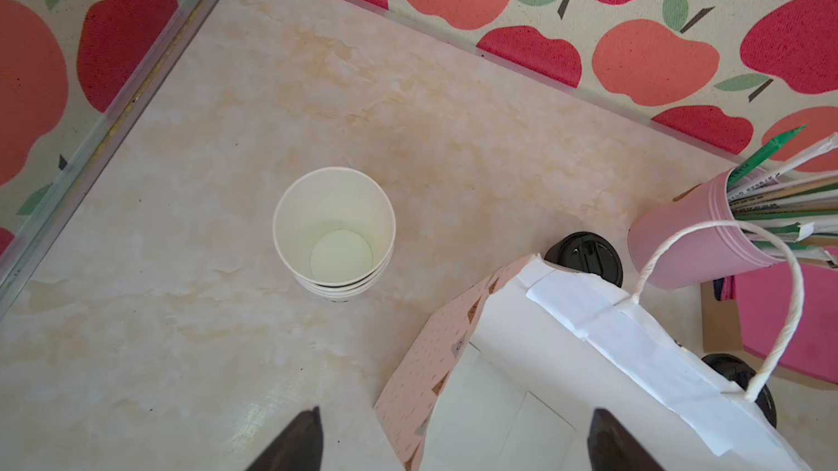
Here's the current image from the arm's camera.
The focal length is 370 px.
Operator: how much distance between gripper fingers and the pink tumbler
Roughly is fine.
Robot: Approximately 17 inches.
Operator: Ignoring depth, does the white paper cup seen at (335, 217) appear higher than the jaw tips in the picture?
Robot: Yes.
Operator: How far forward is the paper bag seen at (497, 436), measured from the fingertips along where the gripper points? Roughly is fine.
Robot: Approximately 8 inches.
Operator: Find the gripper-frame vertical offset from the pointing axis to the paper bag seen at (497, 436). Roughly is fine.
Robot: Down: 12 inches.
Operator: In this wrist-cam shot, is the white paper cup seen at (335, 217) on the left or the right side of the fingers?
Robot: Left.
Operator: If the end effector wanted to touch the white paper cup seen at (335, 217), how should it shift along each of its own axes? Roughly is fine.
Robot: Left: 4 inches, then down: 3 inches, then forward: 10 inches.
